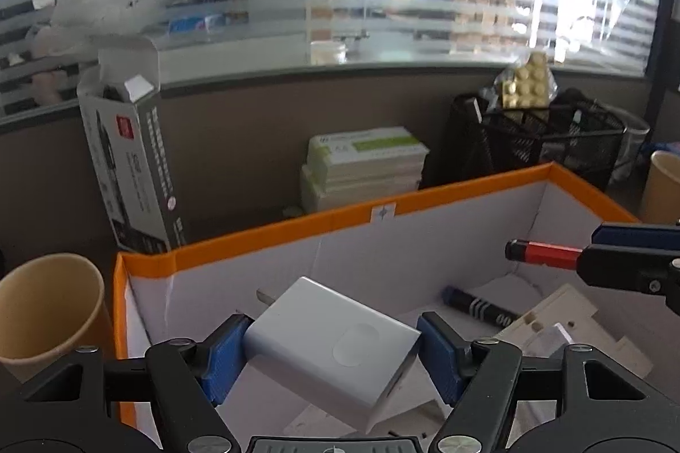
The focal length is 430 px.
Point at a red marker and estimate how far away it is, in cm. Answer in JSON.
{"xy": [520, 251], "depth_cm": 19.2}
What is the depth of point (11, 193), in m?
0.29
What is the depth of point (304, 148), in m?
0.38
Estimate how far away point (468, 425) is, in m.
0.07
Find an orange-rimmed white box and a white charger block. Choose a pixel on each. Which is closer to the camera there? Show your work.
Orange-rimmed white box: at (390, 253), depth ~ 25.2 cm
White charger block: at (339, 353), depth ~ 12.4 cm
Depths: 12.4 < 25.2
Closer to the camera: white charger block
